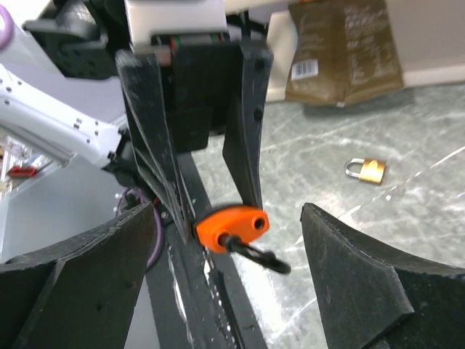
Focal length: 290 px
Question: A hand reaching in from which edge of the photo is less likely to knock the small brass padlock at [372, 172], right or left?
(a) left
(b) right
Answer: (a) left

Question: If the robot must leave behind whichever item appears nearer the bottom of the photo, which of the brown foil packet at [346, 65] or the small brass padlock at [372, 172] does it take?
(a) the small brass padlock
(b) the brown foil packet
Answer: (b) the brown foil packet

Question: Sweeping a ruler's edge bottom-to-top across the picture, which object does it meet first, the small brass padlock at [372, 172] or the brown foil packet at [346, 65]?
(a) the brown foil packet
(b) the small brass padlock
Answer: (b) the small brass padlock

